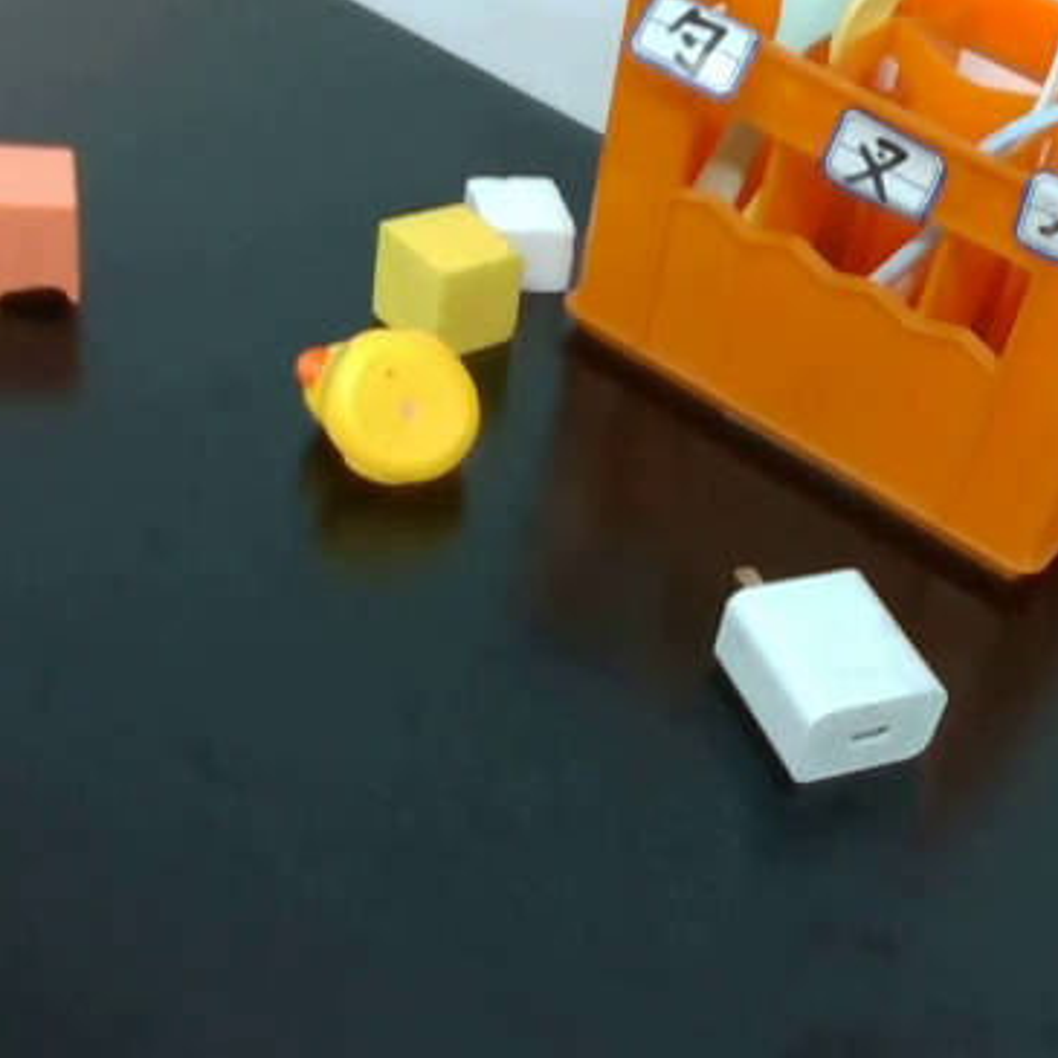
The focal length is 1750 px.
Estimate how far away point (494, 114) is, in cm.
70.5
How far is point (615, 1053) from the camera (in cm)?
40.8
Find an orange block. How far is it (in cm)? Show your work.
Location: (10, 189)
Edges: (15, 146), (15, 291)
Size in pixels = 291 - 146 = 145 px
True size ≈ 4.6 cm
Depth = focal length · true size / size in pixels = 1750 · 4.6 / 145 = 55.5 cm
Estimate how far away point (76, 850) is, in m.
0.41
